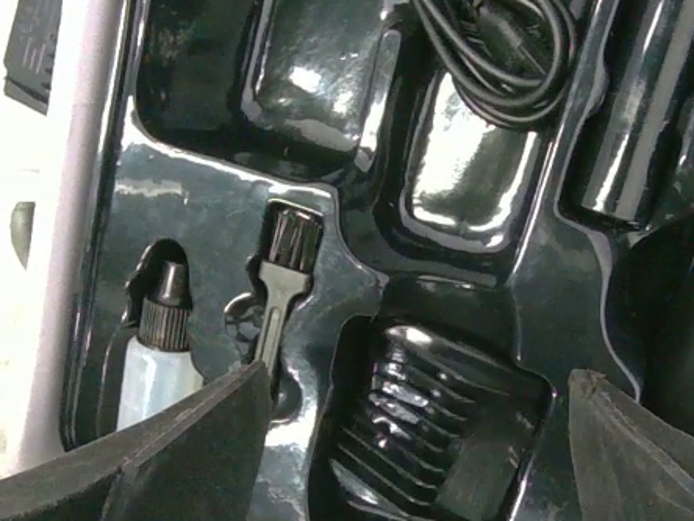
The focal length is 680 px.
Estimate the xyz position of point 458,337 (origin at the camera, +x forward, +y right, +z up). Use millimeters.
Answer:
(159, 27, -18)

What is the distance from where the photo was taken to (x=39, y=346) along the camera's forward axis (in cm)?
18.7

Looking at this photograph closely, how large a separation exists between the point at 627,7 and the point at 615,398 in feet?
0.26

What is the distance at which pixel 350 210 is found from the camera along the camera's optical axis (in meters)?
0.17

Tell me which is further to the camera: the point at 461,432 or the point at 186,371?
the point at 186,371

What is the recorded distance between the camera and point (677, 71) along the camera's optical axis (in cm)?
13.3

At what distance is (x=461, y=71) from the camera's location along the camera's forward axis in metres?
0.17

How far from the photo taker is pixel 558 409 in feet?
0.49

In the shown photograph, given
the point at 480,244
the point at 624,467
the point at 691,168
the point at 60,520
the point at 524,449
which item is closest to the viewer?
the point at 60,520

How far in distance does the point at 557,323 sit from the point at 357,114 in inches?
3.11

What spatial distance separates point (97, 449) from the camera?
101 mm

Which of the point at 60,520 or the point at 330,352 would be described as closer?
the point at 60,520

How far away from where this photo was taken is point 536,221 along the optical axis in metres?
0.15

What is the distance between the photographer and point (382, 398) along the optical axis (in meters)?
0.17

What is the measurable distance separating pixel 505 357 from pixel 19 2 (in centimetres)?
19.3

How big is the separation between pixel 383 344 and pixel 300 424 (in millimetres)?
30

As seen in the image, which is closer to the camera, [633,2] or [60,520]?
[60,520]

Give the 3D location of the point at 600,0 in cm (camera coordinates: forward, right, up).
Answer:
(13.5, 5.2, 5.3)

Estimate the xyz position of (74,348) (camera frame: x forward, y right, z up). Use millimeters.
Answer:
(190, -71, -23)

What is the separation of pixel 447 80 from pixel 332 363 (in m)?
0.08

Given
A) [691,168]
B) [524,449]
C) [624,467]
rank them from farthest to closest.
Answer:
[524,449] → [691,168] → [624,467]

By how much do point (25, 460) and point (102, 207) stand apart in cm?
7.4

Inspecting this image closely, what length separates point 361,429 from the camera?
0.559 feet
